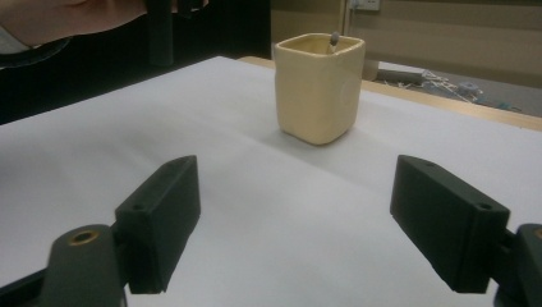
| the cup aperture needed | 0.10 m |
| lens-to-cup distance | 0.28 m |
